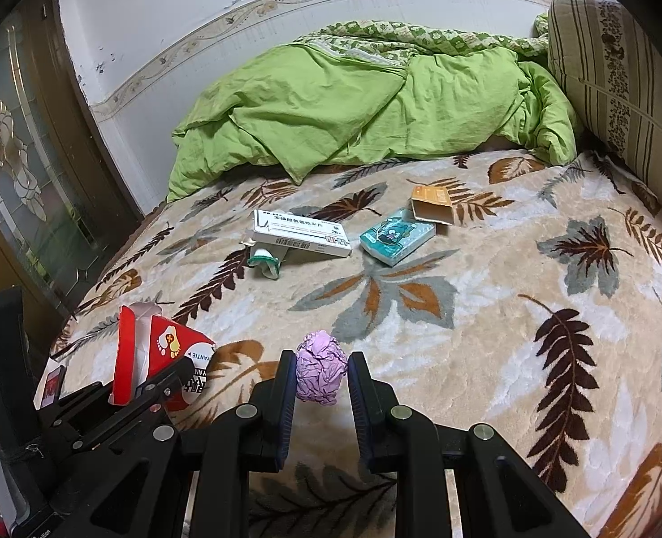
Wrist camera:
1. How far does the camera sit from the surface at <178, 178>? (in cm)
66.9 cm.
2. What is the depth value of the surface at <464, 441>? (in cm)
6.5 cm.
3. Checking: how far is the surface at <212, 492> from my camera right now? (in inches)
1.7 in.
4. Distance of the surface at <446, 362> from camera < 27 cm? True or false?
True.
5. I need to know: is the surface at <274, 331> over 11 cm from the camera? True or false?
True.
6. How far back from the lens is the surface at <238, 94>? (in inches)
19.4 in.
